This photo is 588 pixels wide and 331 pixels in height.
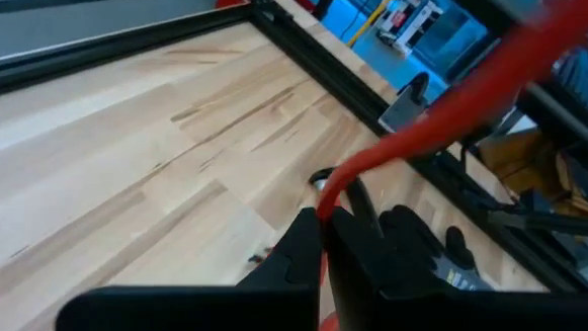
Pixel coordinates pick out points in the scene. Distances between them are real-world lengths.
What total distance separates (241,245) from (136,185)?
4.50 inches

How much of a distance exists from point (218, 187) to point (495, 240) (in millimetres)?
453

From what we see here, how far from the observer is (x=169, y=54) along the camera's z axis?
0.423m

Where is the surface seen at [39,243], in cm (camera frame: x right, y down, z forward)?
(-19.3, 5.9, 24.1)

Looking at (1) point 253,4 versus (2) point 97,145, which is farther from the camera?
(1) point 253,4

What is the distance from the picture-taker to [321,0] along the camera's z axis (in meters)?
2.018

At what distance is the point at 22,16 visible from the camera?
4.294ft

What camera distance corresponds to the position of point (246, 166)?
0.379 meters

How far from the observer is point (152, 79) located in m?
0.384

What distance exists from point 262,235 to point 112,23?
163.4cm

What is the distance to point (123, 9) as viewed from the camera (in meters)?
1.619

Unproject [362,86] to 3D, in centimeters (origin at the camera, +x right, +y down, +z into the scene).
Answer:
(12.0, -13.9, 57.7)

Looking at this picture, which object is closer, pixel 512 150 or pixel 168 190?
pixel 168 190

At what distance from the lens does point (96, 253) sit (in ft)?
0.841

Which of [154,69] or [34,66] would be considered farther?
[154,69]

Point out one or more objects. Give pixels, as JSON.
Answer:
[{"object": "red cord", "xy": [445, 115]}]

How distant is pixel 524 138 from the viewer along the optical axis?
1.188 m

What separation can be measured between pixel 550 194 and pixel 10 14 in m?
2.123
